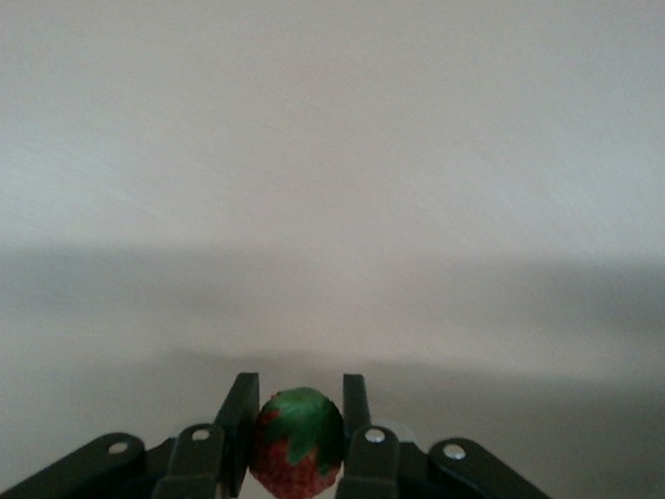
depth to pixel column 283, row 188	20.8 centimeters.
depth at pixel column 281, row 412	13.0 centimeters.
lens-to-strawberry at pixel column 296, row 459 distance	12.4 centimeters.
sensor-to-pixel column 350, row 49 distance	20.4 centimeters.
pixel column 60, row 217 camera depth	21.0 centimeters.
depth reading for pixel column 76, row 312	21.2 centimeters.
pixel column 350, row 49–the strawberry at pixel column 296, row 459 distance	16.9 centimeters.
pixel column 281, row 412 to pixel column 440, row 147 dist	13.5 centimeters.
